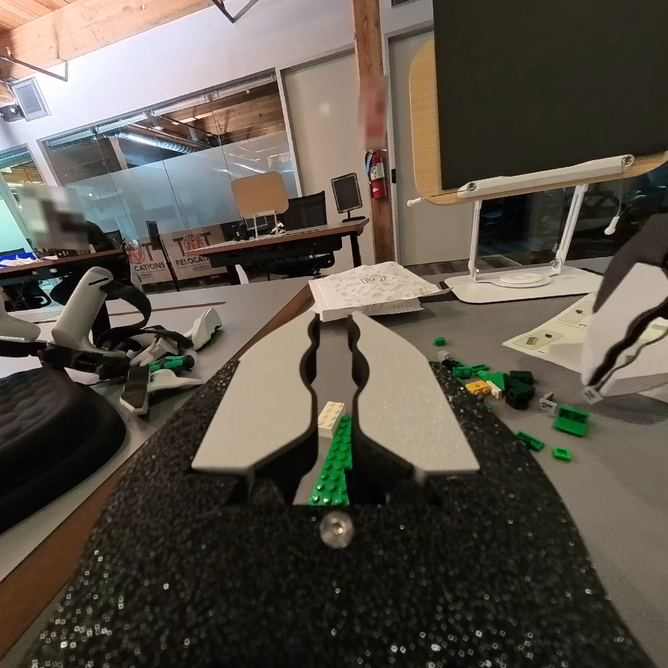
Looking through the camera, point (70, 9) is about 3201 millimetres away.
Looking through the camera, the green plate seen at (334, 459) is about 199 millimetres away.
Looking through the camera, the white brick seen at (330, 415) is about 231 millimetres away.
